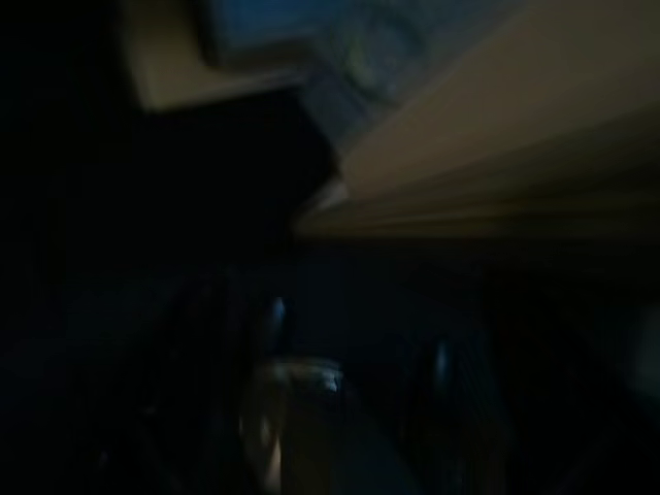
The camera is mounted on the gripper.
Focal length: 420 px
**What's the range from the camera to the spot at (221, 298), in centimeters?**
9.4 cm.

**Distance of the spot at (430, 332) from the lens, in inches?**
30.5 in.

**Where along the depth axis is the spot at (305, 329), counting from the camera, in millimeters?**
713 mm.

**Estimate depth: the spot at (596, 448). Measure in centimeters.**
6.8 cm.

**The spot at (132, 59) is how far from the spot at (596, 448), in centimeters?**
66.9 cm.

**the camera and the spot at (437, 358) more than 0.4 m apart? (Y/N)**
Y.

